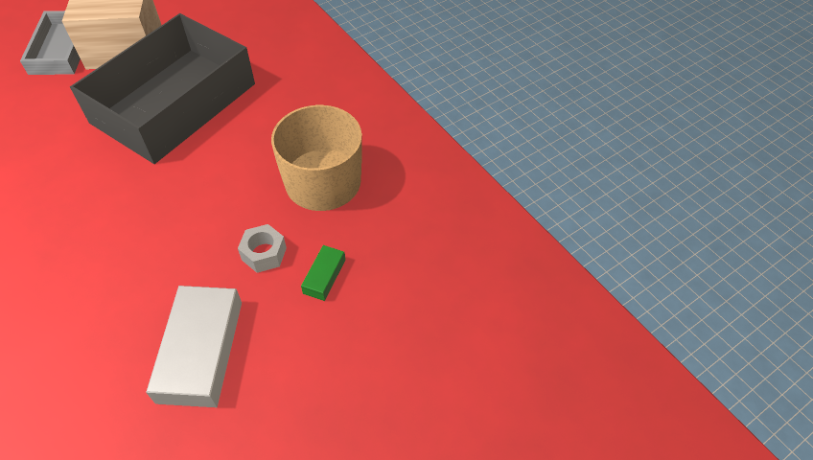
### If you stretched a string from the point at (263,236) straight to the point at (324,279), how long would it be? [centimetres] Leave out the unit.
6.8

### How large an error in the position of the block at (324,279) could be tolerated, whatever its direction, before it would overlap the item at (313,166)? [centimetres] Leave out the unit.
4.3

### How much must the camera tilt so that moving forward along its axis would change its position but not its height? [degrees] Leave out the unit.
54

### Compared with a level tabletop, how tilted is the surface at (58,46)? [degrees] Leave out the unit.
0

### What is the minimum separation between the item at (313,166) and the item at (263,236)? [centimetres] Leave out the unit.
3.7

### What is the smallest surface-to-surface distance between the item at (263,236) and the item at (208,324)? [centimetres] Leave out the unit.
2.9

